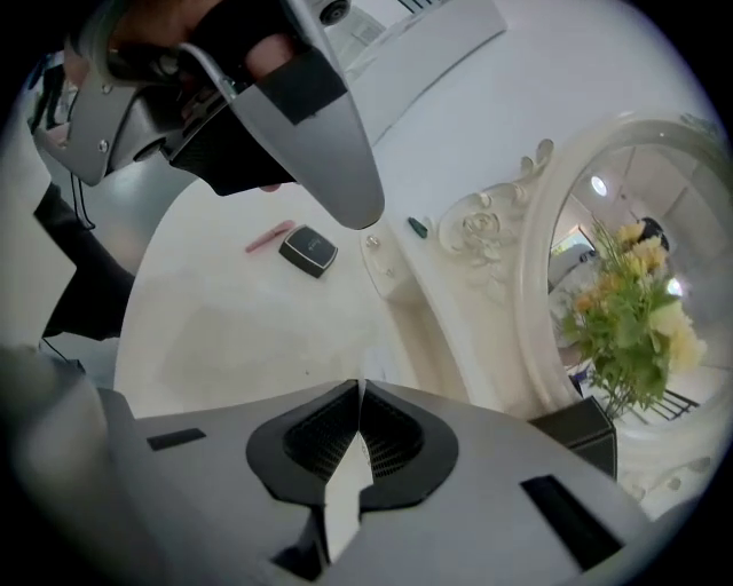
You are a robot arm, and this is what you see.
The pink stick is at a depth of 21.0 centimetres.
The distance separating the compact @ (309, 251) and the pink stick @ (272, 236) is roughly 5.8 centimetres.
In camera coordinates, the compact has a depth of 21.2 centimetres.
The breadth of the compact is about 6.8 centimetres.
